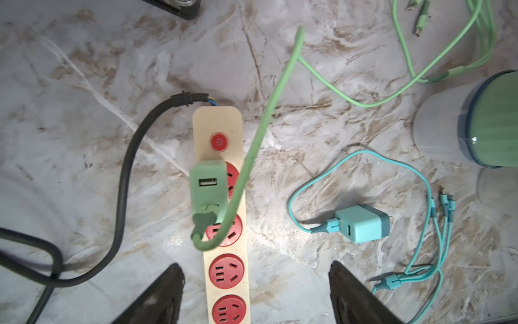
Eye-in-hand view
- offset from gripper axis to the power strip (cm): 3.7 to the left; 4.7 up
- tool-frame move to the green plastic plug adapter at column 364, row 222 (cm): 12.3 to the right; 5.5 down; 9.5 forward
